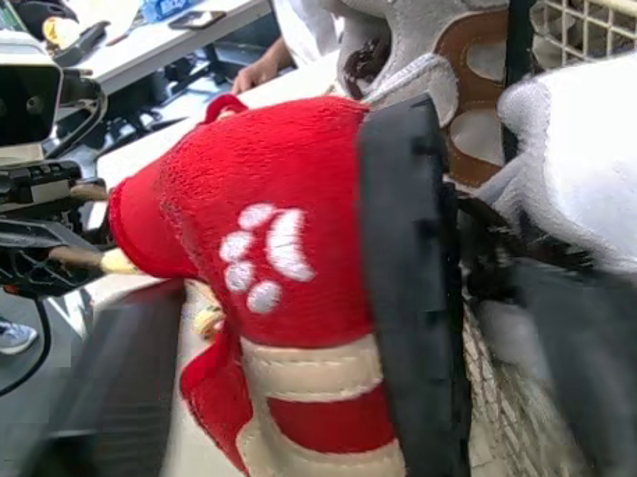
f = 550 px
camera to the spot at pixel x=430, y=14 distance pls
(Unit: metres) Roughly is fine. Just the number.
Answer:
0.17
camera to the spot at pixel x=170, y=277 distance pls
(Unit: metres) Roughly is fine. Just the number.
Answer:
0.12
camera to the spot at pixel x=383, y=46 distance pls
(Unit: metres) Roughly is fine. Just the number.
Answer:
0.19
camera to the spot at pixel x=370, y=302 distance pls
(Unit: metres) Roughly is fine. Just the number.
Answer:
0.08
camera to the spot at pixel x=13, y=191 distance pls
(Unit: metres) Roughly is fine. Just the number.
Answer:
0.24
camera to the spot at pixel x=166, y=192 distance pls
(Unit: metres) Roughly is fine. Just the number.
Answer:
0.09
